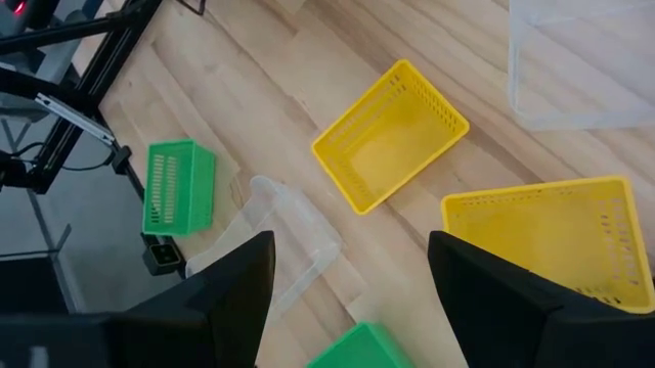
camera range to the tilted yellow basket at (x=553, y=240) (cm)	33.7
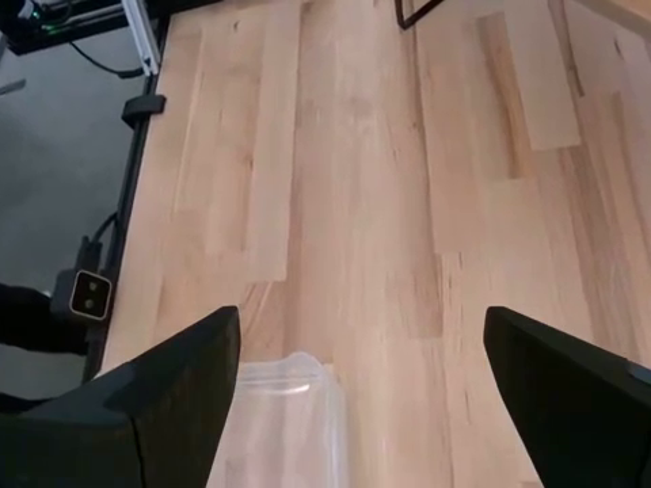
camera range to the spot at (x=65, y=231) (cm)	164.6
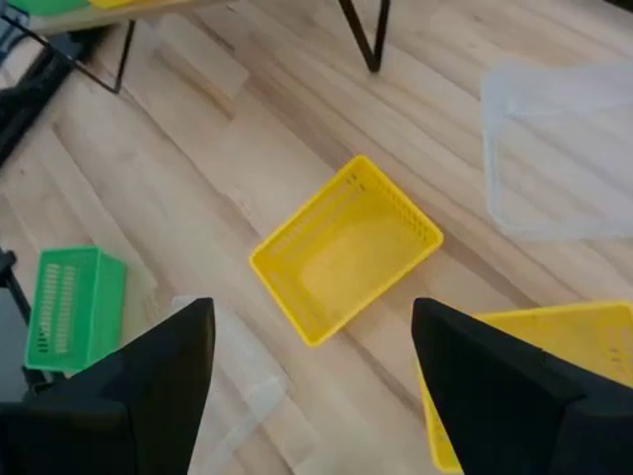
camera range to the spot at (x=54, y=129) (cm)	66.5
